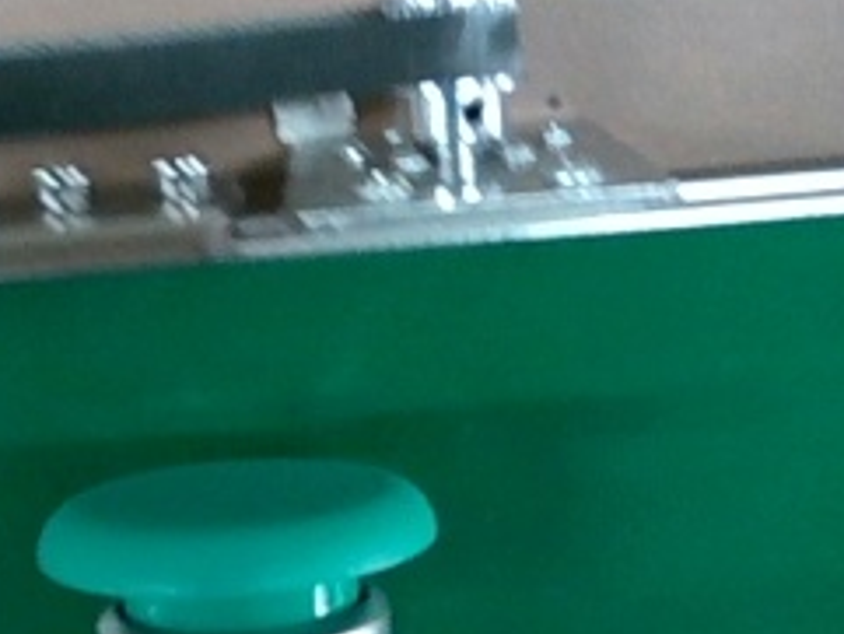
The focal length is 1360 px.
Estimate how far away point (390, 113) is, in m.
0.19
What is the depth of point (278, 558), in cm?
12.9
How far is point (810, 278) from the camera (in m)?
0.17
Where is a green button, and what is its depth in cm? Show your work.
Position in the image: (239, 548)
Endpoints: (40, 546), (432, 546)
Span in the image = 432 - 40 = 392 px
Physical span ≈ 3.9 cm
Distance = focal length * physical span / span in the image = 1360 * 3.9 / 392 = 13.5 cm
